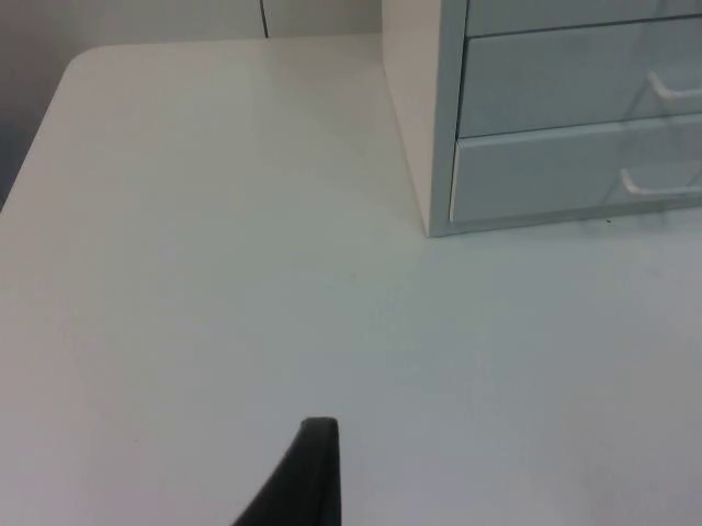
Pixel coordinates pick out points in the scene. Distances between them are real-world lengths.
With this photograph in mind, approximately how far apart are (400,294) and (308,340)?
79 millimetres

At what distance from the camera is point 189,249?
1.786 ft

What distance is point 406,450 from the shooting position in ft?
1.378

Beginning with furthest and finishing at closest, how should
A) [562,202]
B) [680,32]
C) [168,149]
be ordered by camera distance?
[168,149], [562,202], [680,32]

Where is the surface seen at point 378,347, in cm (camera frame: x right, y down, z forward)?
(1.7, 5.1, 47.3)

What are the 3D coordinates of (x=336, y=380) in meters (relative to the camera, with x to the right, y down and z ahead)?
(-0.013, 0.072, 0.456)

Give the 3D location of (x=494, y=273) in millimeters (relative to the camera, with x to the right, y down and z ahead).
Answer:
(106, -1, 514)

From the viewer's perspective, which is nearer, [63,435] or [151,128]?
[63,435]

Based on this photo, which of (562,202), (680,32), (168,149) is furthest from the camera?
(168,149)

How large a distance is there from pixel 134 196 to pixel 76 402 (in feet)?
0.676

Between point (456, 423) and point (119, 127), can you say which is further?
point (119, 127)

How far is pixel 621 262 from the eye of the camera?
51.2cm

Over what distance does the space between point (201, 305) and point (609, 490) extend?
0.303m

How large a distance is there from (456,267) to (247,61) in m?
0.361

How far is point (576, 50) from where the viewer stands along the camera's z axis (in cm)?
42.5

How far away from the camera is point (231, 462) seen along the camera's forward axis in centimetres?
41.9

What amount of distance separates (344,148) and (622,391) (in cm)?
32.3

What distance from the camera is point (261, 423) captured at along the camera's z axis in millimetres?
436

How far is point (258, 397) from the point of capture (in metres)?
0.450

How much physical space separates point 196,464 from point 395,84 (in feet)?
1.260

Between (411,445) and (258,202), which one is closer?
(411,445)

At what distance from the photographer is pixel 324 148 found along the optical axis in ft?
2.051

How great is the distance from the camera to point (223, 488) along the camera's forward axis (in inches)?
16.07
